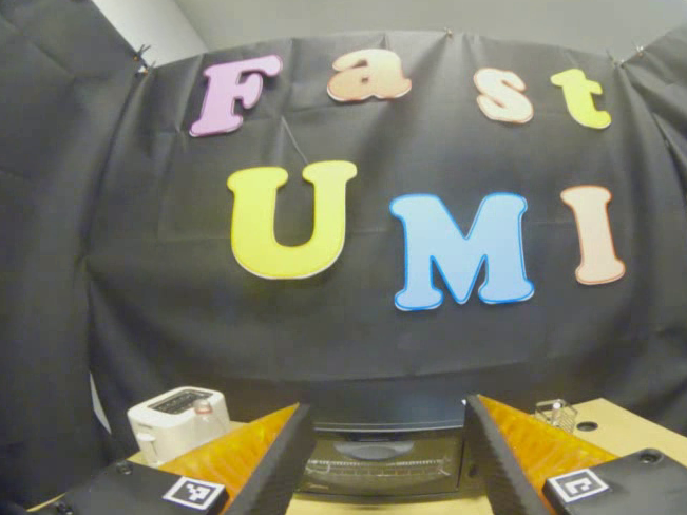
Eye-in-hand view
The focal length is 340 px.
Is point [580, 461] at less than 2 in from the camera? Nope.
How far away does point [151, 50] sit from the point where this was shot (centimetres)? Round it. 118 cm.
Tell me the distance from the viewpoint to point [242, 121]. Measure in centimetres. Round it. 97 cm.
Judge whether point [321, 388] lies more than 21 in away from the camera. Yep.
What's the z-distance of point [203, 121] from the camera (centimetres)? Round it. 99 cm.
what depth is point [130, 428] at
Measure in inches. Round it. 32 in.
